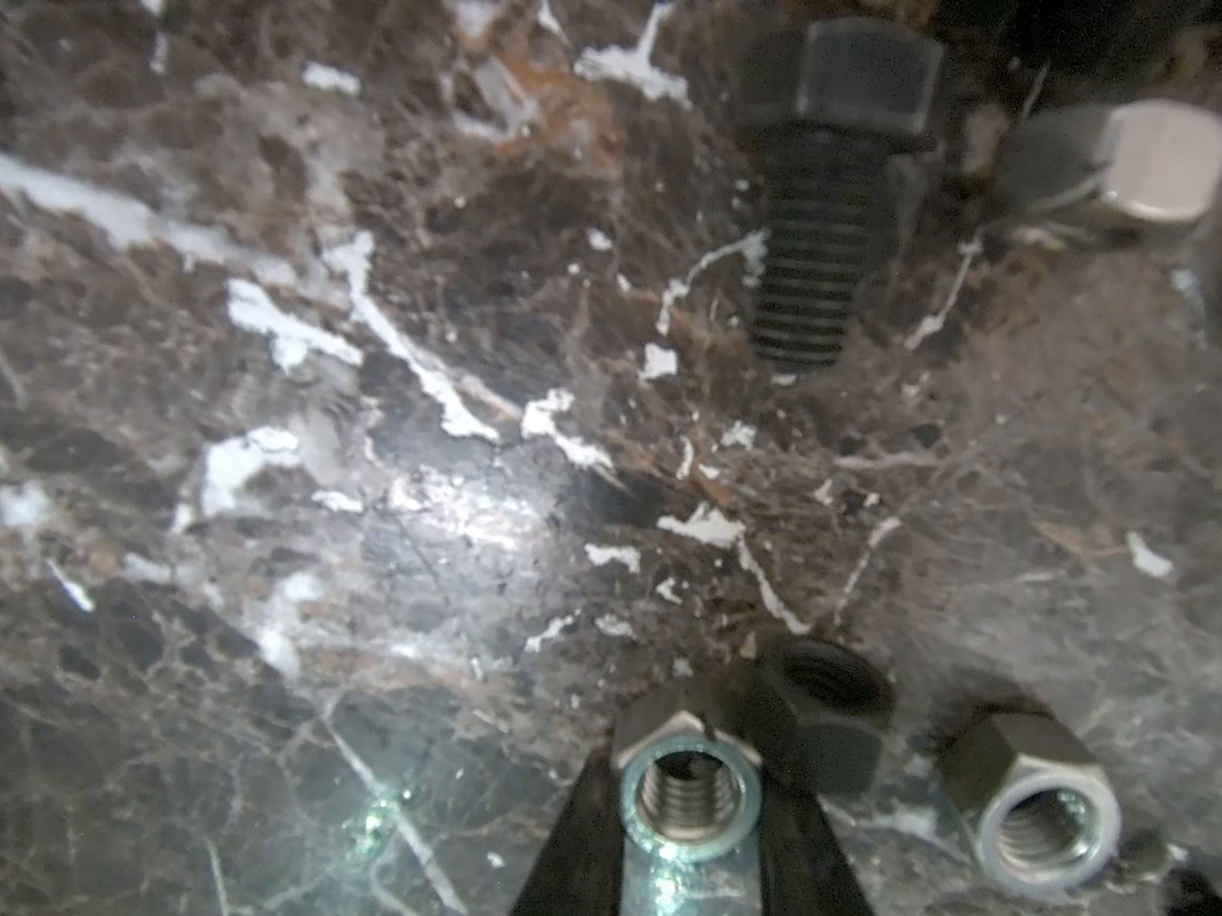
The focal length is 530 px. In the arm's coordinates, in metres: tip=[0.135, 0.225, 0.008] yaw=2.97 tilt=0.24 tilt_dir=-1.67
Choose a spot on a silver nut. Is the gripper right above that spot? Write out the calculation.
Silver nut: pixel (688, 802)
Where the gripper would land: (694, 776)
Error right in the image ≈ -0.001 m
Error up in the image ≈ 0.001 m
Image right, in the arm's axes = (cos(yaw), sin(yaw)) = (cos(2.97), sin(2.97)) = (-0.985, 0.171)
Image up, in the arm's axes = (-sin(yaw), cos(yaw)) = (-0.171, -0.985)
Move = error right · image right + error up · image up = -0.001 · (-0.985, 0.171) + 0.001 · (-0.171, -0.985) = (0.001, -0.001) m
Goal = tip + move = (0.135, 0.225) + (0.001, -0.001) = (0.136, 0.224) m
Length of the move = √(0.001² + (-0.001)²) = 0.001 m
Lined up (within 0.02 m)? 0.001 < 0.02, so yes
